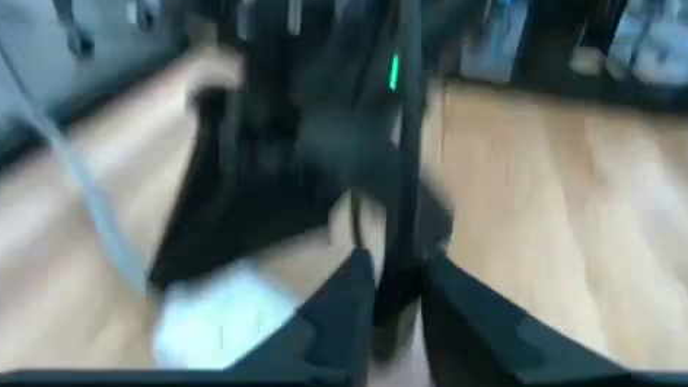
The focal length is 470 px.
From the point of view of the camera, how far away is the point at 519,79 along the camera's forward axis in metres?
0.333

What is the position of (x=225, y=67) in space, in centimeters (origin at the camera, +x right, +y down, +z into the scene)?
(-8.0, -8.5, 32.0)

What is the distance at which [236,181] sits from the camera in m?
0.169

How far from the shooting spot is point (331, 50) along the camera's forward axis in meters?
0.150

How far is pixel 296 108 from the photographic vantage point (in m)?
0.164

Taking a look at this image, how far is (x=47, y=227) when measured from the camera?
20.0 cm

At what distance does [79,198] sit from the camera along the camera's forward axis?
215 millimetres

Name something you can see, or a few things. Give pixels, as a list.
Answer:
- dark cable [404, 223]

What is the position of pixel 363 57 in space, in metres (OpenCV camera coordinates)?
(0.006, -0.042, 0.145)

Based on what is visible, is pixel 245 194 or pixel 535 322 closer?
pixel 535 322

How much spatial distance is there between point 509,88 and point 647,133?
90 millimetres

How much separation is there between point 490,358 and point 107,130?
0.815ft

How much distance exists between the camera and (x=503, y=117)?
0.957ft

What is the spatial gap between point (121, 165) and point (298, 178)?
4.63 inches

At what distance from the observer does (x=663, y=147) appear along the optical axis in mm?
276

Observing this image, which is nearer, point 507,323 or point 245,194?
point 507,323

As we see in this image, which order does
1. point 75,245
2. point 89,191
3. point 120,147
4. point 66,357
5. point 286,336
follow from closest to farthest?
point 286,336 < point 66,357 < point 75,245 < point 89,191 < point 120,147

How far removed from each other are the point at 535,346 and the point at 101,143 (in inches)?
9.57
